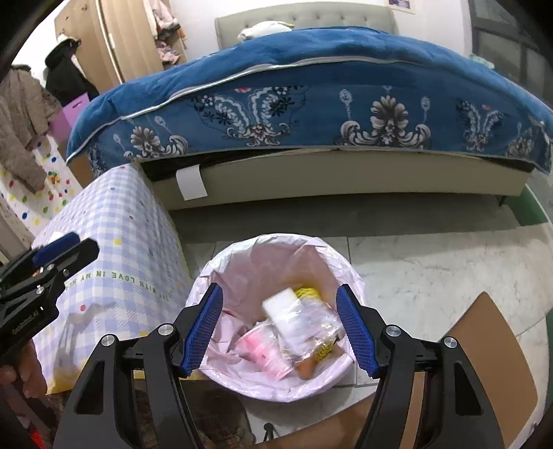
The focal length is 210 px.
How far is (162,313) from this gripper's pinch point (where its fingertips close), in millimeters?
217

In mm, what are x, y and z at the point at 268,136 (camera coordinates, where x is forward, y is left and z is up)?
(435, 24, 217)

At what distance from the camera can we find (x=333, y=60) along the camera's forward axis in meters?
0.283

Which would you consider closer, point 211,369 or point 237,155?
point 211,369

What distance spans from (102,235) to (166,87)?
0.332 m

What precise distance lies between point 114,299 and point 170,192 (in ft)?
1.553

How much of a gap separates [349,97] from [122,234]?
48.1 centimetres

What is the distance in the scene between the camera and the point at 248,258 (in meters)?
0.365

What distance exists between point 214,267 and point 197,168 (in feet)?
1.048

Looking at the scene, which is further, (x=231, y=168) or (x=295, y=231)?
(x=295, y=231)

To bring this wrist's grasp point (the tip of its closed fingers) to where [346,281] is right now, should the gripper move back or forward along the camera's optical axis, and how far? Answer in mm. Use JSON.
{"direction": "forward", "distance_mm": 166}

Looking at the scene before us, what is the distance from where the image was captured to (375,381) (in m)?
0.388

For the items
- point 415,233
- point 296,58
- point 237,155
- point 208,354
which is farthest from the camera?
point 415,233

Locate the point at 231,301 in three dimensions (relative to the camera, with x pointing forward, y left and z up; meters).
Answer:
(0.382, 0.090, -0.125)

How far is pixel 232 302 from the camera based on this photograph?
15.17 inches

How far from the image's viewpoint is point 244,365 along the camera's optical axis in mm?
307

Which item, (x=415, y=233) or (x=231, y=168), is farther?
(x=415, y=233)

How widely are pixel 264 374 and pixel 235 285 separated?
6.71 inches

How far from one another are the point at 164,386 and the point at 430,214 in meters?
0.872

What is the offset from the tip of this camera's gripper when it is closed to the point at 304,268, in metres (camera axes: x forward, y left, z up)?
(0.259, -0.046, -0.026)

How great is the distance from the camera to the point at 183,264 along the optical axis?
0.502 meters

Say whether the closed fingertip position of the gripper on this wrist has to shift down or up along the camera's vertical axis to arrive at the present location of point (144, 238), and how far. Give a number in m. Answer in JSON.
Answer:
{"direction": "up", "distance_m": 0.030}

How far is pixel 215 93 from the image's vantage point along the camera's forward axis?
35.2cm

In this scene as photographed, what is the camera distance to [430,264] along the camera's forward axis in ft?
1.794

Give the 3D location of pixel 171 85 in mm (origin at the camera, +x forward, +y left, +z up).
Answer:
(329, 230, 319)

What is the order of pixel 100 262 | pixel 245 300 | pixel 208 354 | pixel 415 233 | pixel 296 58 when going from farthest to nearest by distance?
1. pixel 415 233
2. pixel 245 300
3. pixel 296 58
4. pixel 208 354
5. pixel 100 262

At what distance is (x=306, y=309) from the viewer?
379 mm
